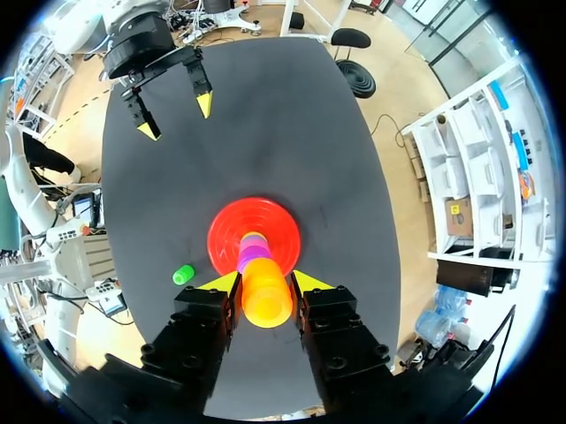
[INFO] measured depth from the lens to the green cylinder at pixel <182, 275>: 28 cm
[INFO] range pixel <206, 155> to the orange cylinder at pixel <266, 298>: 32 cm
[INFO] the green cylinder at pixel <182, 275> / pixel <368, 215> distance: 38 cm
